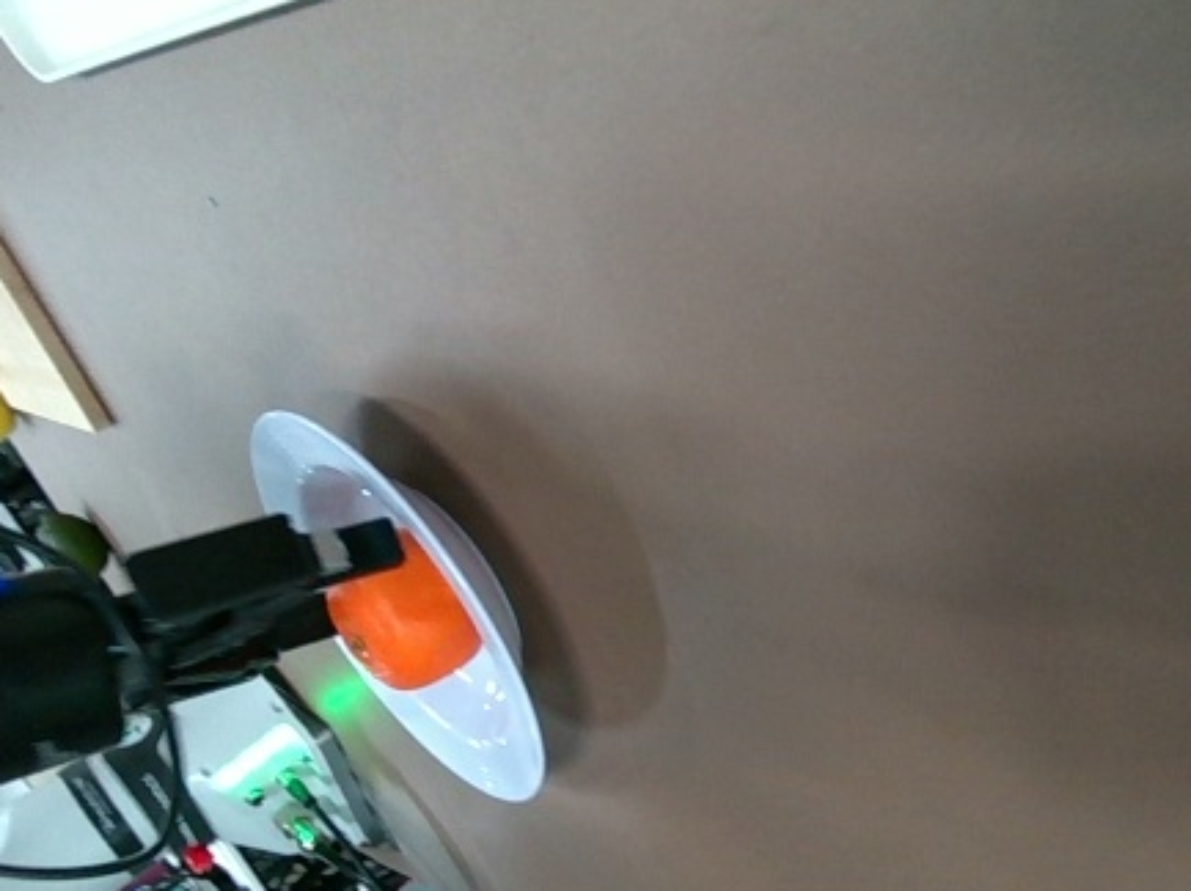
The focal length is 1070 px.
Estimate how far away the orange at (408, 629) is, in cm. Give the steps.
True size ≈ 5.8 cm
Edges: (369, 574), (441, 675)
Size in pixels = √((441 - 369)² + (675 - 574)²) = 124 px
Distance = focal length · true size / size in pixels = 1070 · 5.8 / 124 = 50.0 cm
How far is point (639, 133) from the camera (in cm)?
27.2
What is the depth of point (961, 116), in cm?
20.8
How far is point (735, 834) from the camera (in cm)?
45.9
